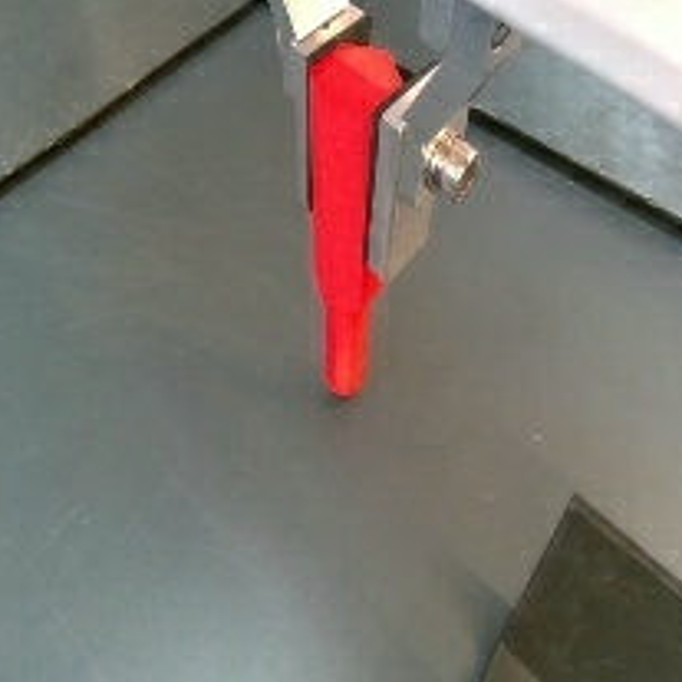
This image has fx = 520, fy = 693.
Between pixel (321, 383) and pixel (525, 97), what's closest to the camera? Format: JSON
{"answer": "pixel (321, 383)"}
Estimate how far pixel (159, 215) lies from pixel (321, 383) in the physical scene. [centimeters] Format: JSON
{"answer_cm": 11}
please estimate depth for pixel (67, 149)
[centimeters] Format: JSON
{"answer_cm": 27}
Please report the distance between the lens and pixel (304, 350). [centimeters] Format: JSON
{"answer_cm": 21}
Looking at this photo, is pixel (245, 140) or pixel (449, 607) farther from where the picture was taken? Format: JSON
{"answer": "pixel (245, 140)"}
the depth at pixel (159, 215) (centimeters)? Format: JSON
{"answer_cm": 25}
